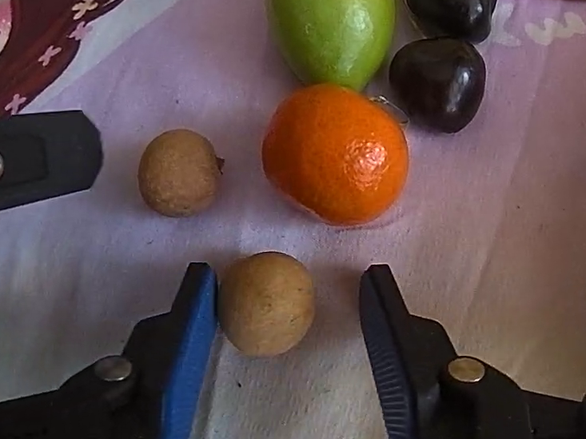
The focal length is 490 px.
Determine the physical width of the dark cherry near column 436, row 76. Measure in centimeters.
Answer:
Something like 2.8 centimeters.
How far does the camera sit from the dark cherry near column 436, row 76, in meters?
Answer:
0.131 meters, roughly.
